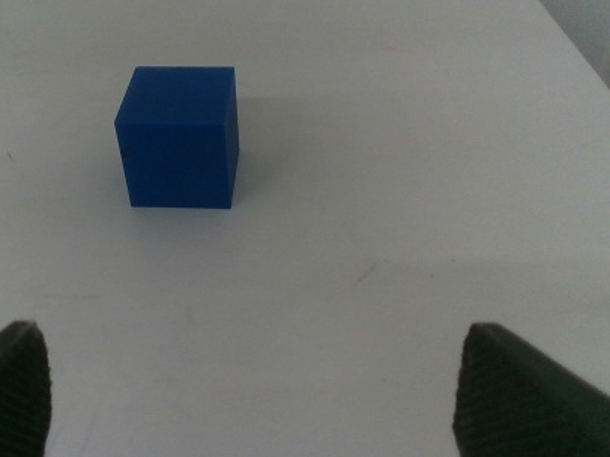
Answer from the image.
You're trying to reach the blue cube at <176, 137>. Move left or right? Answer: Left.
